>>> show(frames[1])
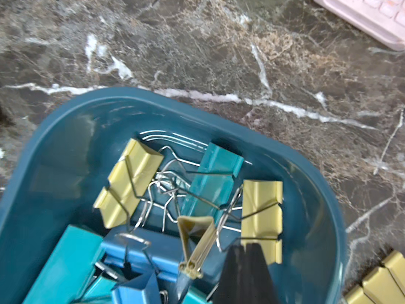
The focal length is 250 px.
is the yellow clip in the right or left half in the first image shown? left
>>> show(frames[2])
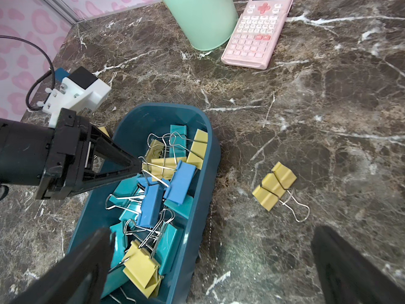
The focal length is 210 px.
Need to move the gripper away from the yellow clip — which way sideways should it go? left
